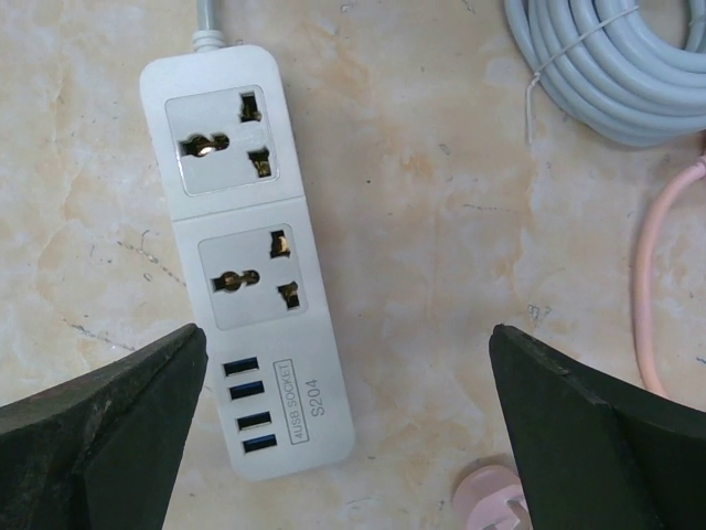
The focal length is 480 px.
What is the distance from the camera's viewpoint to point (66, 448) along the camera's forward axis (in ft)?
0.255

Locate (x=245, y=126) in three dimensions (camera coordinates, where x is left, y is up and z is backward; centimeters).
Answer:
(3.8, 4.9, -16.9)

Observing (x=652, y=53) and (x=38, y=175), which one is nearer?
(x=652, y=53)

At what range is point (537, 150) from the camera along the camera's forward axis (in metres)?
0.213

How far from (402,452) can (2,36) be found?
0.779ft

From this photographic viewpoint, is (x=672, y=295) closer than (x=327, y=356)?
No

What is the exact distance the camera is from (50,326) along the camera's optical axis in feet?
0.648

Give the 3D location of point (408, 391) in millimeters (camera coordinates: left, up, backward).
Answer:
(-26, -58, -218)

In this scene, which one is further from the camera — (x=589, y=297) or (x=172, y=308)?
(x=589, y=297)

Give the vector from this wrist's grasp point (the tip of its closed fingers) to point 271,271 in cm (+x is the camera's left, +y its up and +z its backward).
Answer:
(2.9, 1.9, -2.6)

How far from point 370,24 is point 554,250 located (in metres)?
0.129

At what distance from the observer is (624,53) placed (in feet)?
0.554

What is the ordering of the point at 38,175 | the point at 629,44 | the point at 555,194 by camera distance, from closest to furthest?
the point at 629,44, the point at 38,175, the point at 555,194

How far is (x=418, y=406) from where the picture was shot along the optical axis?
0.220 metres

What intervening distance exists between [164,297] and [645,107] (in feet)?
0.671

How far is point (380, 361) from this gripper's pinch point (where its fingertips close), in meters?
0.071

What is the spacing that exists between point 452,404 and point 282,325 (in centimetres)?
9.5

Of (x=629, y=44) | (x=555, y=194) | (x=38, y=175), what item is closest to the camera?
(x=629, y=44)

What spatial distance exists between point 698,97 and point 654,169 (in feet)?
0.186

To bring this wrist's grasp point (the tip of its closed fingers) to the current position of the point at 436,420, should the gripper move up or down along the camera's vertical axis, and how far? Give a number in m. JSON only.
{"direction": "down", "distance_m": 0.051}

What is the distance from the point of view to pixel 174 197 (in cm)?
16.9

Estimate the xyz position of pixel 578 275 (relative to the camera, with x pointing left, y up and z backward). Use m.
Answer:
(-0.106, -0.005, -0.222)

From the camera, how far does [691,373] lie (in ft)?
0.769

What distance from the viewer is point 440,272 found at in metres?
0.214

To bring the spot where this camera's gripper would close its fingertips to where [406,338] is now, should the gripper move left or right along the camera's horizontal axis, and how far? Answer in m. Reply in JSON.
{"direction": "right", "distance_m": 0.025}

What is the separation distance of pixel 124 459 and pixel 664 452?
0.316 feet

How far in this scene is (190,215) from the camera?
17.0 centimetres
